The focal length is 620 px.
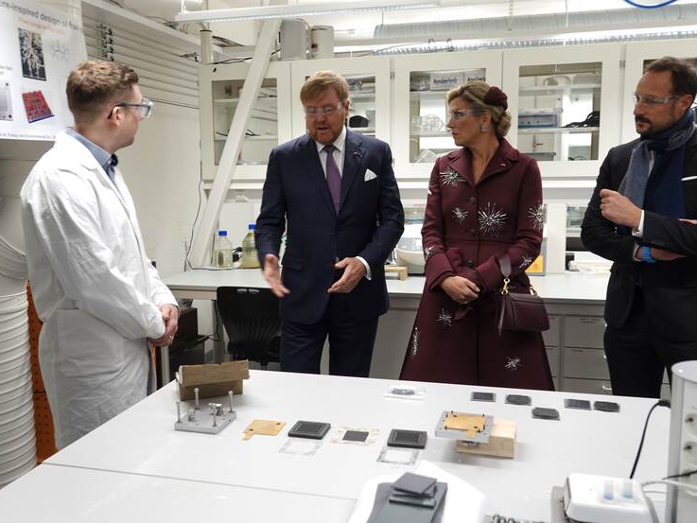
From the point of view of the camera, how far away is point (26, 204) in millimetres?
1764

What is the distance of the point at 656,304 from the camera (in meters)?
2.03

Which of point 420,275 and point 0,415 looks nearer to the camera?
point 0,415

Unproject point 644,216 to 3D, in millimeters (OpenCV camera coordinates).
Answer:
(938, -144, 1995)

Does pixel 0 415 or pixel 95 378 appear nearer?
pixel 95 378

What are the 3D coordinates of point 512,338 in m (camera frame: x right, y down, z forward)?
(0.56, 0.26, 2.15)

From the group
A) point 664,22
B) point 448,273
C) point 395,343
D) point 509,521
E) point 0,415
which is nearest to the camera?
point 509,521

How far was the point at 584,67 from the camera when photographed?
3.43 metres

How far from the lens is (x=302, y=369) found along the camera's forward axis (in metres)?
2.39

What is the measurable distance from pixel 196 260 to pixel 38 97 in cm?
150

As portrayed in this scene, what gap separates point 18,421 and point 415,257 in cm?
215

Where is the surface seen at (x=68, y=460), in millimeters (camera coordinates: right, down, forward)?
(-593, 420, 1308)

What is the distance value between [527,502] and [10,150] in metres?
2.50

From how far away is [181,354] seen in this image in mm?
4031

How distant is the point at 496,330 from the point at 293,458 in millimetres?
1079

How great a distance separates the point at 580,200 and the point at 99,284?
9.11 feet

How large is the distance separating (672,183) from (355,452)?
1430mm

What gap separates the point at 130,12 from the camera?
3.68 m

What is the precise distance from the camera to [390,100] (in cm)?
362

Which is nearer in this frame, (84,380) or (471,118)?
(84,380)

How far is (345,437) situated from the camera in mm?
1395

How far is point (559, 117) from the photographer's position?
3488 mm

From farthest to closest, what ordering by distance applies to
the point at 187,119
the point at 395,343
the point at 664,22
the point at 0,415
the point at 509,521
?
the point at 187,119
the point at 664,22
the point at 395,343
the point at 0,415
the point at 509,521
